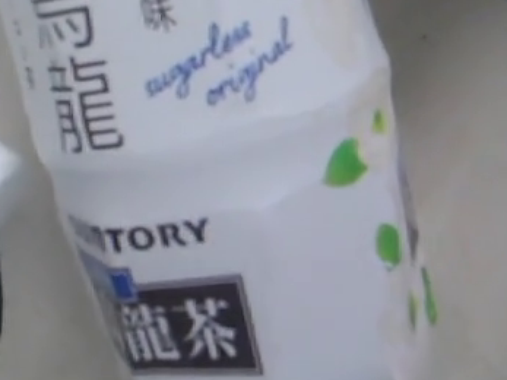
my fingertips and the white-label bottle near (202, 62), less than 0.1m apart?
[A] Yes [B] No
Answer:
[A]
